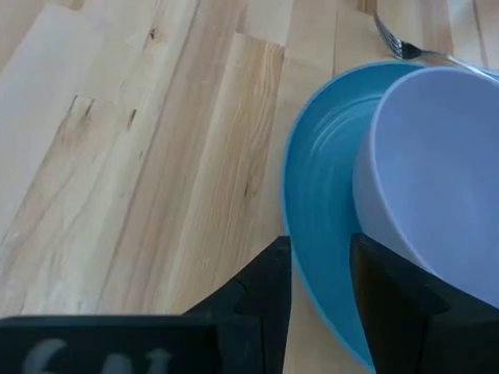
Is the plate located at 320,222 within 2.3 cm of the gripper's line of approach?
No
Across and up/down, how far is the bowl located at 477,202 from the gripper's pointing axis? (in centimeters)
Right 12.8 cm, down 3.6 cm
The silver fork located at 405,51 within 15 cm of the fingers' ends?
No
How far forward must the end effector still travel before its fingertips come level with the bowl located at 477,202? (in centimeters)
13.1 cm
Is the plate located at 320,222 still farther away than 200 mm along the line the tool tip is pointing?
No
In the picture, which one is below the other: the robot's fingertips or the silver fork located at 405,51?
The robot's fingertips
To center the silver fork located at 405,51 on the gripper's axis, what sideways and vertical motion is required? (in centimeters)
Right 10.5 cm, up 7.2 cm
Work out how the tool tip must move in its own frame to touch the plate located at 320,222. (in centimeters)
Right 1.1 cm, down 4.0 cm, forward 10.4 cm
